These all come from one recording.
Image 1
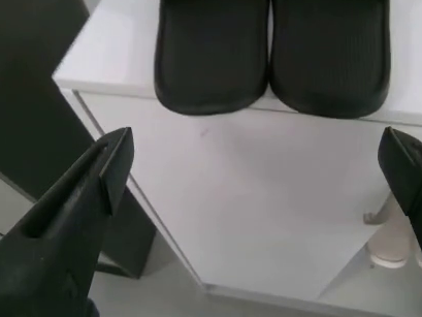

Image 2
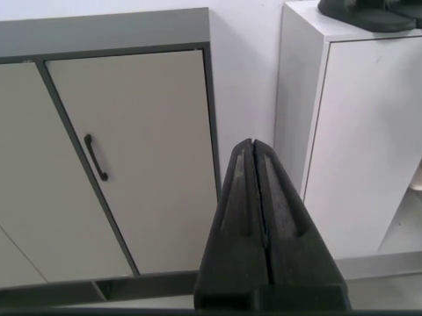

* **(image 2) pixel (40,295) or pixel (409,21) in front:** Pixel (409,21)
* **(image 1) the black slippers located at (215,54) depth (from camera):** 9.3 inches
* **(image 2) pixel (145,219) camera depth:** 27.2 inches
